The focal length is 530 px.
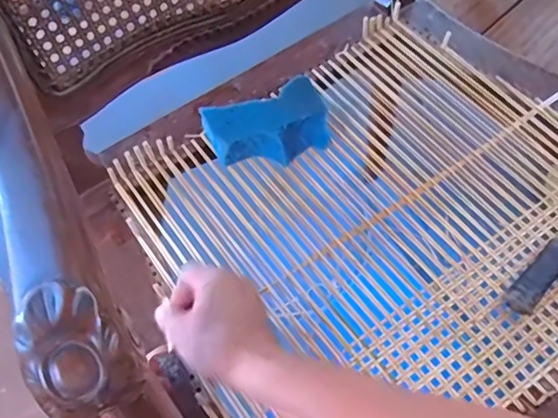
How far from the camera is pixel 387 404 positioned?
13.31 inches

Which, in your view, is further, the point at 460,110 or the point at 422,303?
the point at 460,110

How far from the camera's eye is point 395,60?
657mm

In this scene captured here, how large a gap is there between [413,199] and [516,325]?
0.159 m

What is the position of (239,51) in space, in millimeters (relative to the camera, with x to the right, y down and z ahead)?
(-80, -317, 1070)

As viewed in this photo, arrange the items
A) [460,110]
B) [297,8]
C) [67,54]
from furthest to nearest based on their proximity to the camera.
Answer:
[297,8] > [460,110] > [67,54]

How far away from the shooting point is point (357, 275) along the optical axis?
1.729 ft

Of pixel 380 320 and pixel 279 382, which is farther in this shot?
pixel 380 320

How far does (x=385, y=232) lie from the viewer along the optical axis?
1.800ft

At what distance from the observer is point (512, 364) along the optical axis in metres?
0.480

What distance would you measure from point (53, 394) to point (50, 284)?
2.05 inches

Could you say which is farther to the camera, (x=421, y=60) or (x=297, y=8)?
(x=297, y=8)

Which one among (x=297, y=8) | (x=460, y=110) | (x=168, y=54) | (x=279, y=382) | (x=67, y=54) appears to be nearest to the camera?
(x=279, y=382)

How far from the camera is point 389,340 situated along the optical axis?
496mm

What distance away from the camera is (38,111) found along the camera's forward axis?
361mm

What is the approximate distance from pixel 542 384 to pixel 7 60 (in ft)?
1.656

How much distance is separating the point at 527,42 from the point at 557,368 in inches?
39.57

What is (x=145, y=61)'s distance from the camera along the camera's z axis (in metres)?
0.532

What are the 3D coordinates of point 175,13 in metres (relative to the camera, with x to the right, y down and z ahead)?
(-0.102, -0.191, 0.519)

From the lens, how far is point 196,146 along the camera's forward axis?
2.017 ft

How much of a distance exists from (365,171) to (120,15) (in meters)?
0.294

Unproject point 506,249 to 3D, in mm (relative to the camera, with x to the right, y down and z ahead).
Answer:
(228, 41, 533)

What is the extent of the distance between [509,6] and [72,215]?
122.7 cm
